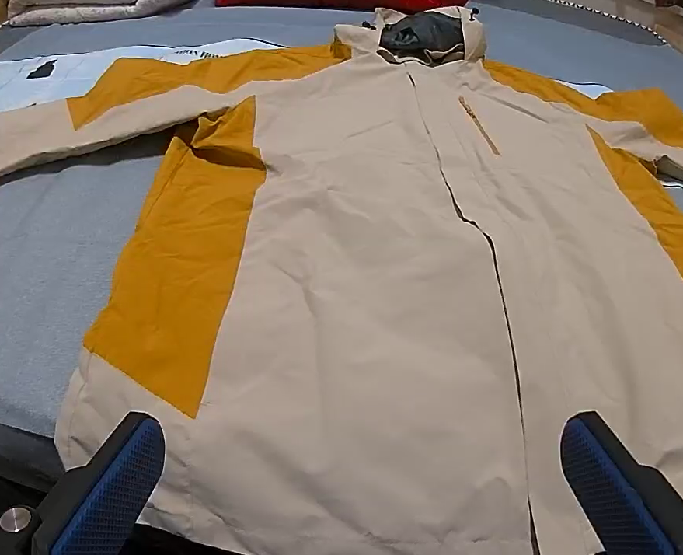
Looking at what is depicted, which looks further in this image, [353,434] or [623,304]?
[623,304]

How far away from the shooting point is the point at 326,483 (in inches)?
10.42

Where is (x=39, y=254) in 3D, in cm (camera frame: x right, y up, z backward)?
(-28.7, 2.1, -38.9)

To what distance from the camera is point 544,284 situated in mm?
373

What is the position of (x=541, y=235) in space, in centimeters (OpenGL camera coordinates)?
(18.6, 3.9, -41.7)

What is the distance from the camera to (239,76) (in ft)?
2.06

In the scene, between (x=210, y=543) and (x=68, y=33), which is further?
(x=68, y=33)

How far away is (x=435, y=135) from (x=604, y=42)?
2.928 ft

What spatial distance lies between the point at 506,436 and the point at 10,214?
0.52 meters

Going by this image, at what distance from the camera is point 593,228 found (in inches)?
17.03

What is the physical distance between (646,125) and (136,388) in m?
0.77

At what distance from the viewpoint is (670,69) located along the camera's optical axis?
38.00 inches

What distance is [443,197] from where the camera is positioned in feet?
1.48

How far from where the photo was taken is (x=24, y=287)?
14.18 inches

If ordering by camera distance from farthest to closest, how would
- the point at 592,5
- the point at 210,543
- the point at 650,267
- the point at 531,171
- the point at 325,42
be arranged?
the point at 592,5 > the point at 325,42 > the point at 531,171 > the point at 650,267 > the point at 210,543

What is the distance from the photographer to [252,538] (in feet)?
0.84

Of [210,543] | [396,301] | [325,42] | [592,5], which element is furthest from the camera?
[592,5]

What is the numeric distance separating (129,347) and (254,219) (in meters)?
0.16

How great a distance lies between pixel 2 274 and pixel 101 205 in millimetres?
124

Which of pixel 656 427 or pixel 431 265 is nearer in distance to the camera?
pixel 656 427

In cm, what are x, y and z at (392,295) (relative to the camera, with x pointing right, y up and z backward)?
(3.8, -1.4, -35.7)

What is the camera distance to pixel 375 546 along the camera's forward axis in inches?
9.90

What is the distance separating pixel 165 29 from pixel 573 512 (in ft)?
3.26
